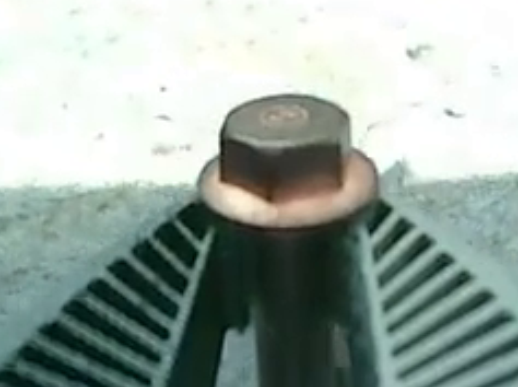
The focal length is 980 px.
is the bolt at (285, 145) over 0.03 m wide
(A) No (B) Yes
(A)
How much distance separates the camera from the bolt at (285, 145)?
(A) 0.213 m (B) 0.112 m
(B)
